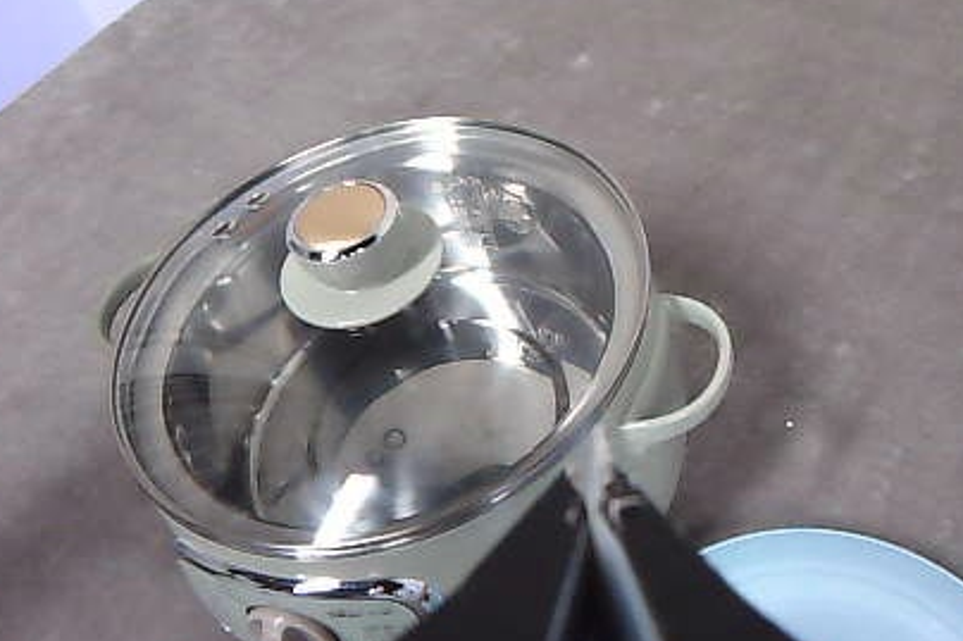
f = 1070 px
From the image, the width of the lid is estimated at 24 centimetres.
